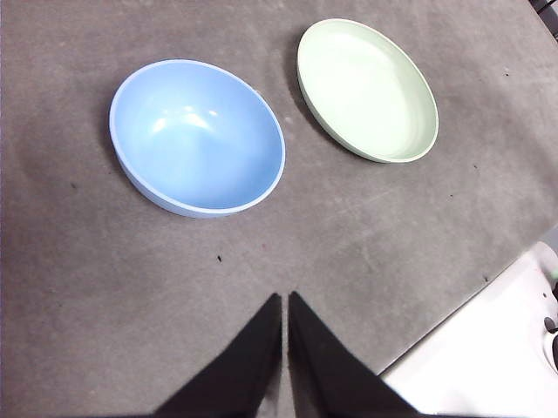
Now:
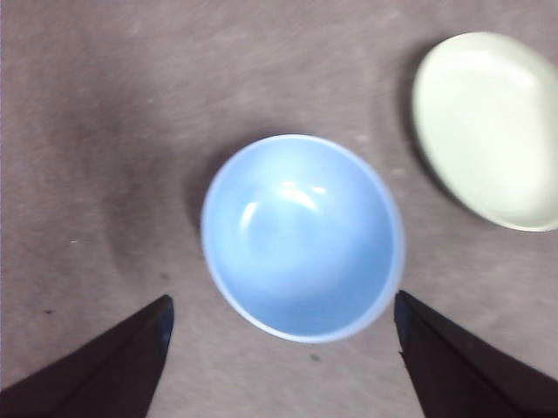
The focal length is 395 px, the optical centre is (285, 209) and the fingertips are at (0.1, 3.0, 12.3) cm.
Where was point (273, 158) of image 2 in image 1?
[172, 80]
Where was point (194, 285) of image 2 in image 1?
[104, 195]
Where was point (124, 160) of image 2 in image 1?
[35, 89]
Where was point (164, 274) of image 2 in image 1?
[74, 184]
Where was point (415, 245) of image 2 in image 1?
[304, 175]
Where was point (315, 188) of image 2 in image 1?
[211, 111]
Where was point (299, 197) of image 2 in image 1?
[198, 120]
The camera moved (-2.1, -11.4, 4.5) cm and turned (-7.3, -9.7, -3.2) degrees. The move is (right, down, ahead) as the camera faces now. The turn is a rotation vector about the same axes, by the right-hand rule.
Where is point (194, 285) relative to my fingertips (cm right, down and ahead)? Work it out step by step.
Match in image 1: (104, 195)
Lens distortion: small
Without the rotation = (104, 195) rotated by (7.3, 9.7, 3.2) degrees = (180, 139)
Parallax in y = 139 - 285 = -146 px
Pixels from centre = 139 - 209 = -70 px
Depth = (focal length * move down - pixels from centre * move ahead) / parallax = (395 * (-11.4) - (-70) * 4.5) / (-146) = (-4503 - (-315)) / (-146) = -4188 / (-146) = 28.7 cm
Right of the camera = (x - centre x) * depth / focal length = (194 - 285) * 28.7 / 395 = -6.6 cm
Down from the camera = (y - centre y) * depth / focal length = (285 - 209) * 28.7 / 395 = 5.5 cm
From the fingertips = (right, down, depth) - fingertips = (-6.6, 5.5, 28.7) - (0.1, 3.0, 12.3) = (-6.7, 2.5, 16.4) cm
Between the fingers? no
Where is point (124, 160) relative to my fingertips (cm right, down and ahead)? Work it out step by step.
Match in image 1: (35, 89)
Lens distortion: small
Without the rotation = (35, 89) rotated by (7.3, 9.7, 3.2) degrees = (119, 33)
Parallax in y = 33 - 160 = -127 px
Pixels from centre = 33 - 209 = -176 px
Depth = (focal length * move down - pixels from centre * move ahead) / parallax = (395 * (-11.4) - (-176) * 4.5) / (-127) = (-4503 - (-792)) / (-127) = -3711 / (-127) = 29.2 cm
Right of the camera = (x - centre x) * depth / focal length = (124 - 285) * 29.2 / 395 = -11.9 cm
Down from the camera = (y - centre y) * depth / focal length = (160 - 209) * 29.2 / 395 = -3.6 cm
From the fingertips = (right, down, depth) - fingertips = (-11.9, -3.6, 29.2) - (0.1, 3.0, 12.3) = (-12.0, -6.6, 16.9) cm
Between the fingers? no
